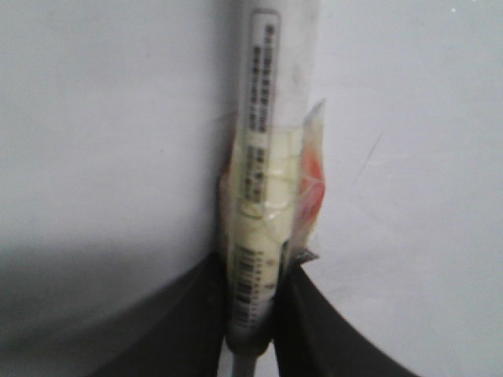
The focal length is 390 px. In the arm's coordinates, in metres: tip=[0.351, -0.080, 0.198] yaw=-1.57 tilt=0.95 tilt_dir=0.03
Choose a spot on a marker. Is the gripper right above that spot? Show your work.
Marker: at (262, 157)
Going straight down, the gripper lands at: (250, 282)
Error right in the picture ≈ 0.003 m
Error up in the picture ≈ 0.012 m
Picture right, in the arm's axes = (cos(yaw), sin(yaw)) = (cos(-1.57), sin(-1.57)) = (0.001, -1.000)
Picture up, in the arm's axes = (-sin(yaw), cos(yaw)) = (1.000, 0.001)
Move = error right · picture right + error up · picture up = 0.003 · (0.001, -1.000) + 0.012 · (1.000, 0.001) = (0.012, -0.003) m
Target = tip + move = (0.351, -0.080) + (0.012, -0.003) = (0.363, -0.083) m
Length of the move = √(0.012² + (-0.003)²) = 0.012 m
Lined up (within 0.02 m)? 0.012 < 0.02, so yes
